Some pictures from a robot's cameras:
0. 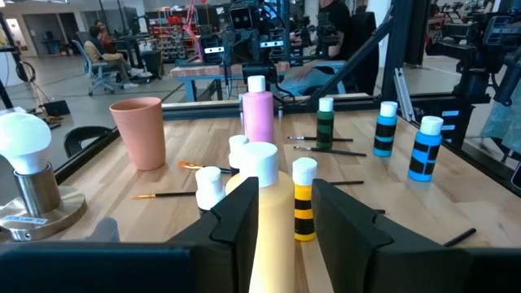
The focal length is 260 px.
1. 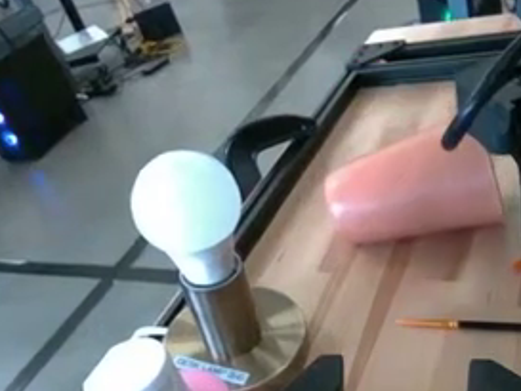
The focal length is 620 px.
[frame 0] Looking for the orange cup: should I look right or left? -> left
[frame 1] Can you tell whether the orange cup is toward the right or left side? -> right
